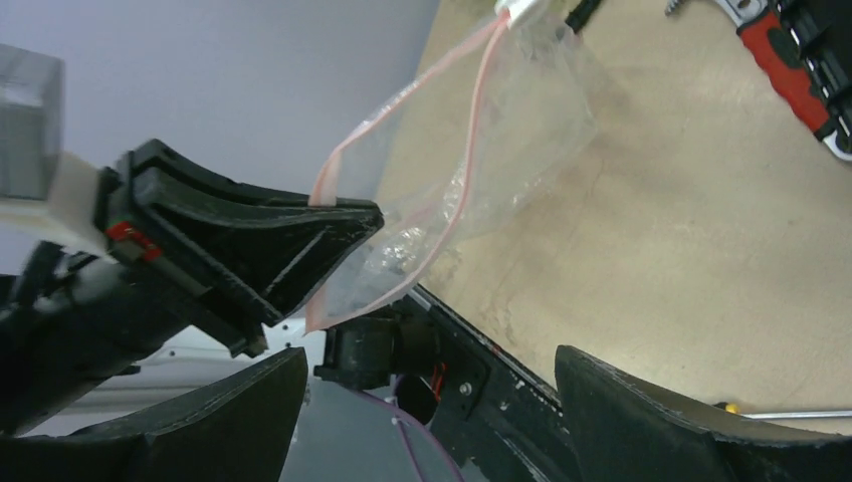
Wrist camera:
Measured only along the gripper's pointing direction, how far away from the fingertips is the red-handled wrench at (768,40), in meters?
About 0.239 m along the axis.
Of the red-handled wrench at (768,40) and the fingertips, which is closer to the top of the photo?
The red-handled wrench at (768,40) is nearer the top of the photo than the fingertips.
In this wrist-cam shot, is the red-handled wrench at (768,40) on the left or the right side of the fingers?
Right.
